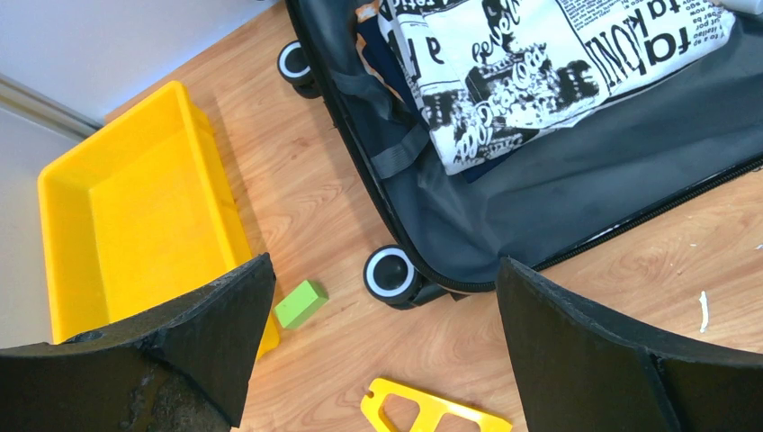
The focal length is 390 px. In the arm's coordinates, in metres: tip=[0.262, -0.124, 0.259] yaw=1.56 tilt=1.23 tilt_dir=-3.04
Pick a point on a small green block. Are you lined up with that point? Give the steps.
Small green block: pixel (303, 301)
Going straight down, the gripper lands at: (466, 316)
Gap right in the picture: about -0.159 m
Gap up in the picture: about 0.015 m
Picture right, in the arm's axes = (cos(yaw), sin(yaw)) = (cos(1.56), sin(1.56)) = (0.011, 1.000)
Picture up, in the arm's axes = (-sin(yaw), cos(yaw)) = (-1.000, 0.011)
Move = gap right * picture right + gap up * picture up = -0.159 * (0.011, 1.000) + 0.015 * (-1.000, 0.011) = (-0.017, -0.159) m
New position = tip + move = (0.262, -0.124) + (-0.017, -0.159) = (0.245, -0.283) m
Distance to move = sqrt((-0.017)^2 + (-0.159)^2) = 0.160 m
Lined up (within 0.02 m)? 0.160 >= 0.02, so no
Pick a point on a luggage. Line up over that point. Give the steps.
Luggage: pixel (599, 175)
Going straight down, the gripper lands at: (466, 316)
Gap right in the picture: about 0.122 m
Gap up in the picture: about 0.104 m
Picture right, in the arm's axes = (cos(yaw), sin(yaw)) = (cos(1.56), sin(1.56)) = (0.011, 1.000)
Picture up, in the arm's axes = (-sin(yaw), cos(yaw)) = (-1.000, 0.011)
Move = gap right * picture right + gap up * picture up = 0.122 * (0.011, 1.000) + 0.104 * (-1.000, 0.011) = (-0.103, 0.123) m
New position = tip + move = (0.262, -0.124) + (-0.103, 0.123) = (0.159, -0.001) m
Distance to move = sqrt((-0.103)^2 + 0.123^2) = 0.160 m
Lined up before the move (within 0.02 m)? 0.160 >= 0.02, so no
